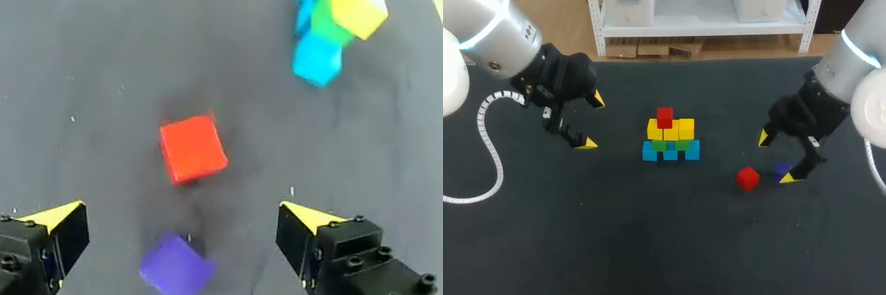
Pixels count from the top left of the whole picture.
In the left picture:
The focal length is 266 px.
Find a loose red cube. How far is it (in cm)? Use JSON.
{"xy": [193, 149], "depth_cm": 14.6}
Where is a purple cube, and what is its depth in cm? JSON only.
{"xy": [176, 269], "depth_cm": 12.0}
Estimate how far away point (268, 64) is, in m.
0.208
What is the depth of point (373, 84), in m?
0.220
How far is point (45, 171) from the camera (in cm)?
15.7
